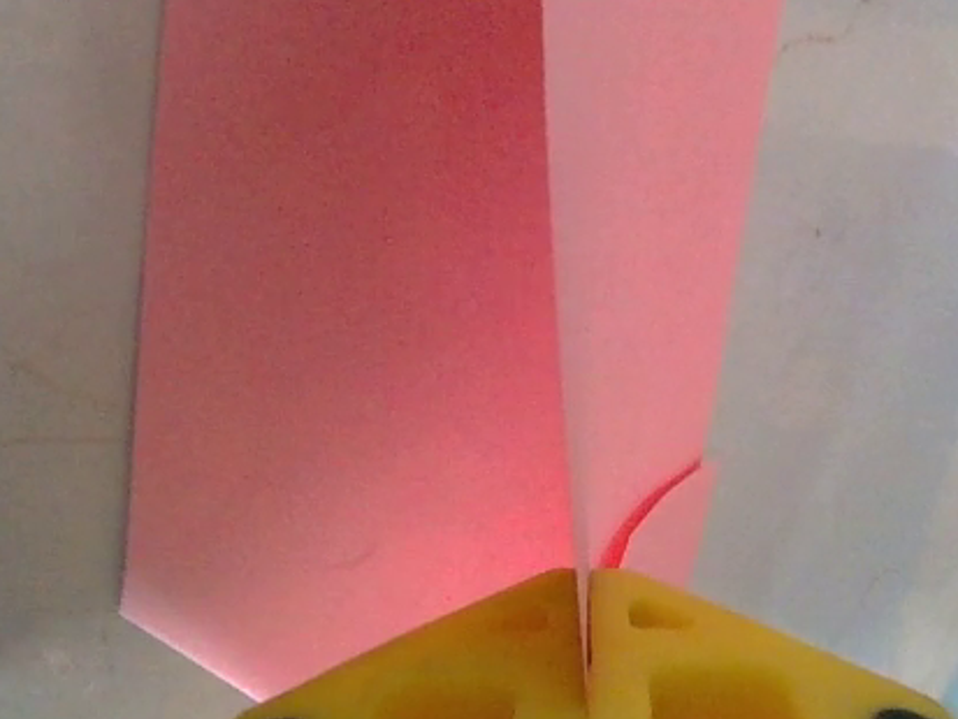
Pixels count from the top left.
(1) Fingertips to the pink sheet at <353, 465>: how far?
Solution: approx. 0.03 m
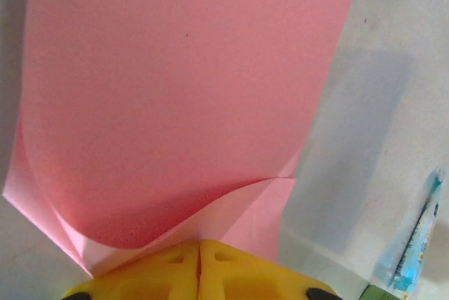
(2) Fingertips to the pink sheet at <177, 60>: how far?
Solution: approx. 0.06 m
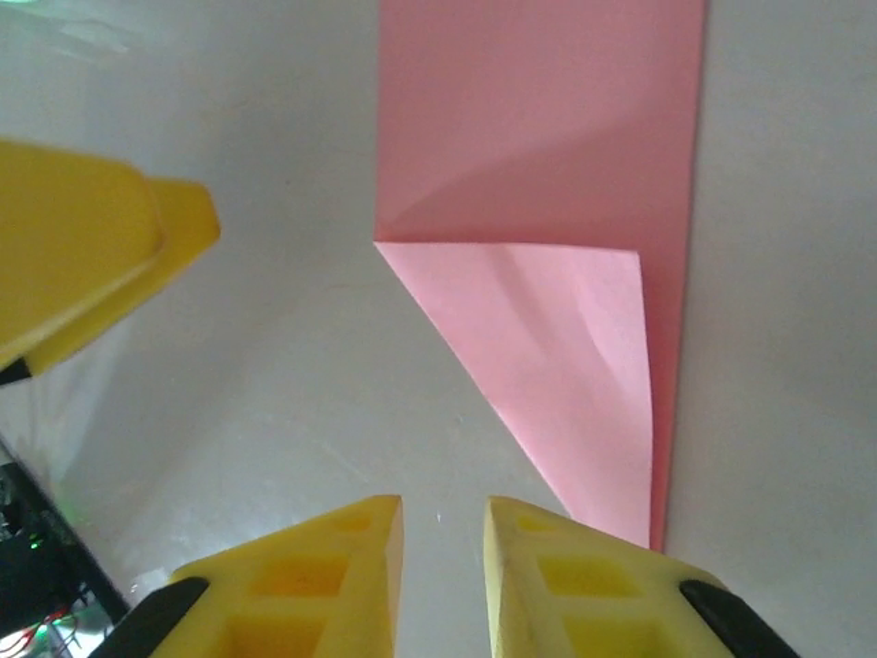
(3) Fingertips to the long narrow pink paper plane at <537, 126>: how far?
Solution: approx. 0.11 m
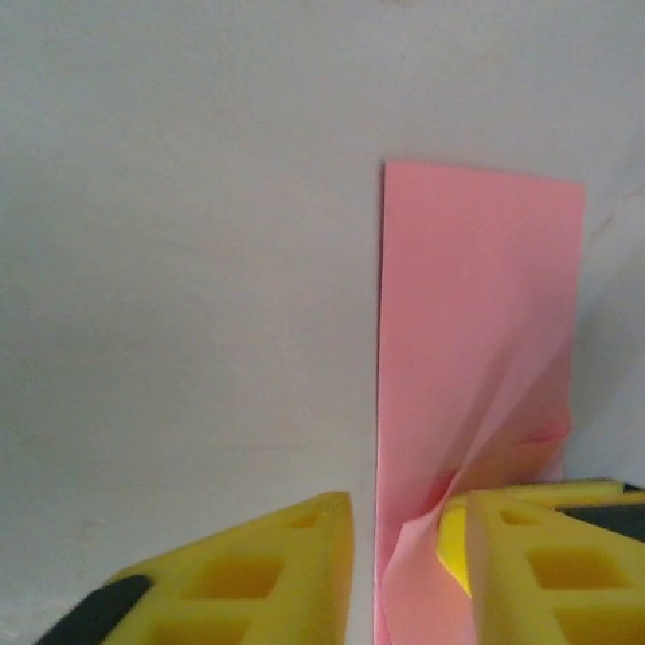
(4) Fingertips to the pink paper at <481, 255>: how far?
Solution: approx. 0.10 m
